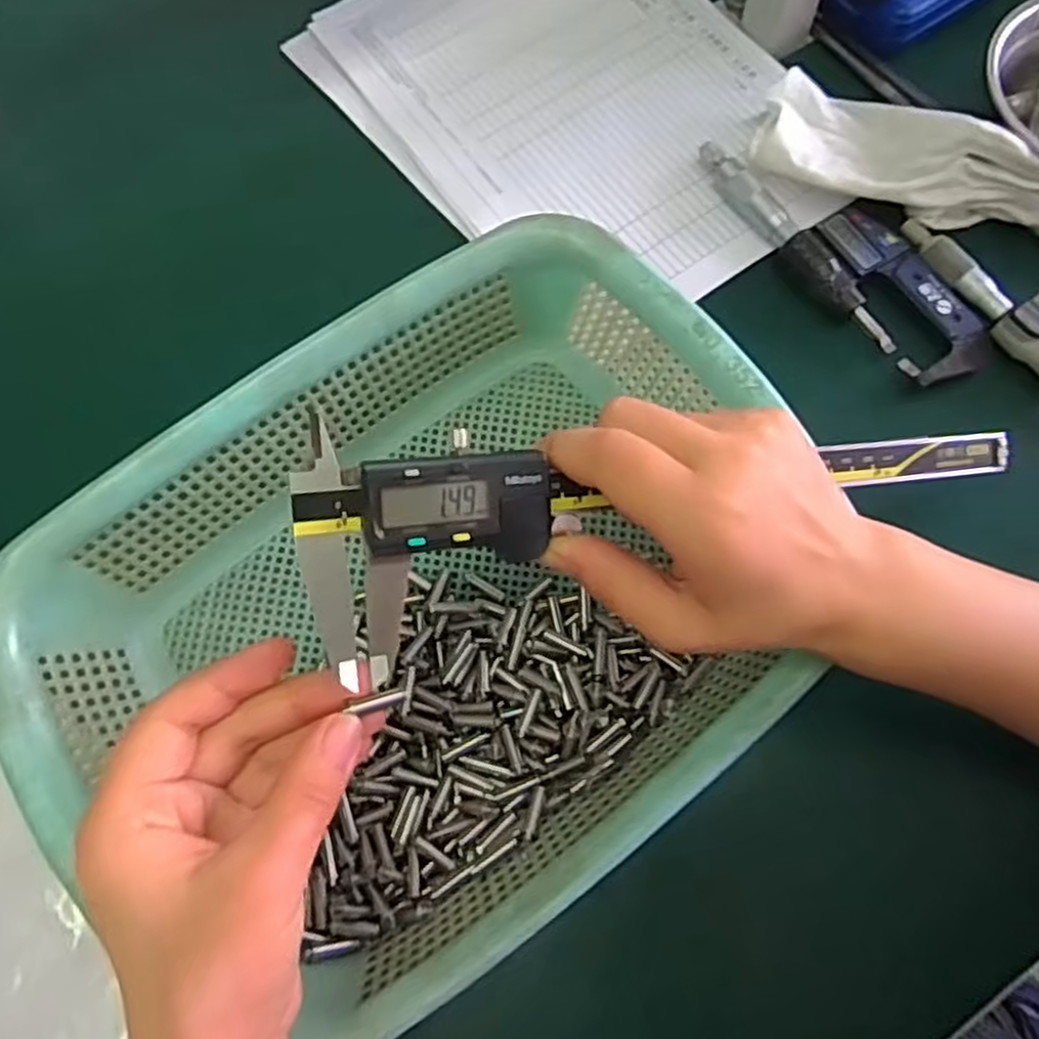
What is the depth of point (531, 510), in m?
0.279
